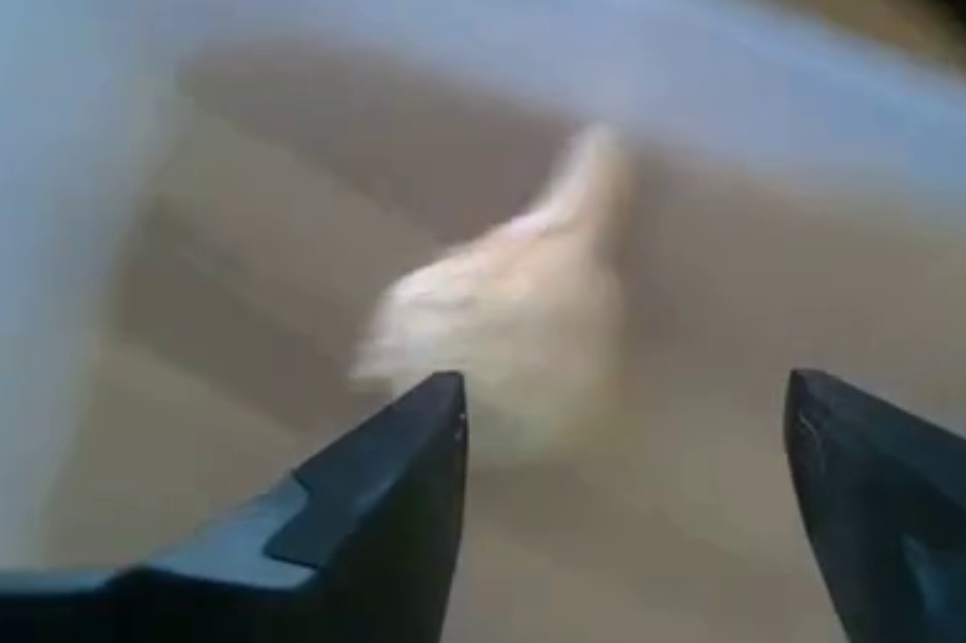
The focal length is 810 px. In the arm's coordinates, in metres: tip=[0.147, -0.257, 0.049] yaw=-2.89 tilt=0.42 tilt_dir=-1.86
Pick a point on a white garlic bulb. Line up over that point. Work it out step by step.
White garlic bulb: at (505, 314)
Spot straight below the gripper: (564, 363)
Gap right in the image: about -0.012 m
Gap up in the image: about 0.010 m
Image right, in the arm's axes = (cos(yaw), sin(yaw)) = (cos(-2.89), sin(-2.89)) = (-0.969, -0.249)
Image up, in the arm's axes = (-sin(yaw), cos(yaw)) = (0.249, -0.969)
Move = gap right * image right + gap up * image up = -0.012 * (-0.969, -0.249) + 0.010 * (0.249, -0.969) = (0.014, -0.007) m
Goal = tip + move = (0.147, -0.257) + (0.014, -0.007) = (0.161, -0.264) m
Length of the move = sqrt(0.014^2 + (-0.007)^2) = 0.016 m
Lined up before the move (within 0.02 m)? 0.016 < 0.02, so yes
